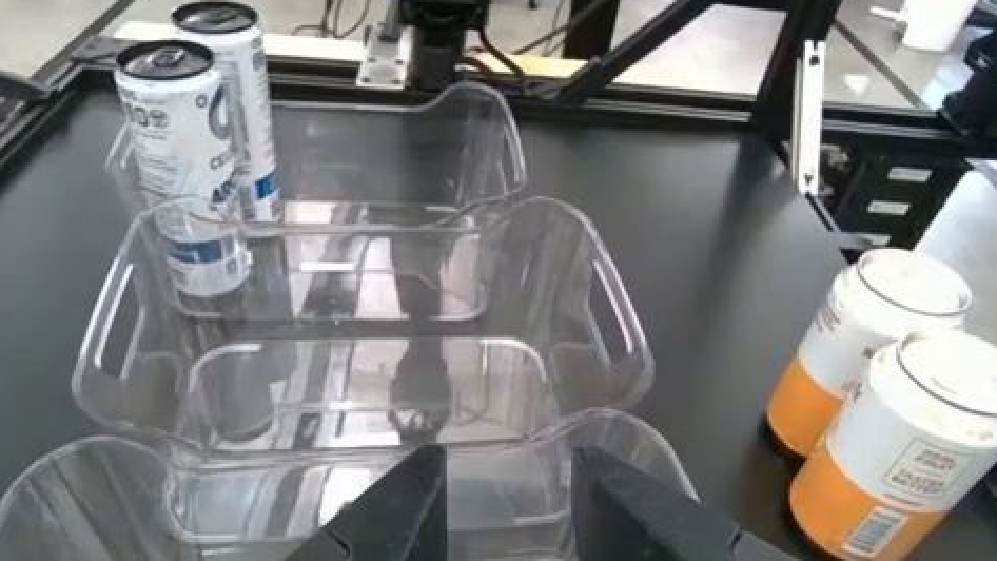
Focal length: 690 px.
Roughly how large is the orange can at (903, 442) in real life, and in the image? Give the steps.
Real size ≈ 12.8 cm
Edge pixels: (810, 538), (995, 348)
Size in pixels = √((995 - 810)² + (538 - 348)²) = 265 px
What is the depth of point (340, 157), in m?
0.591
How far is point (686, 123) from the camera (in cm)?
72.8
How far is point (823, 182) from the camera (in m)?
0.768
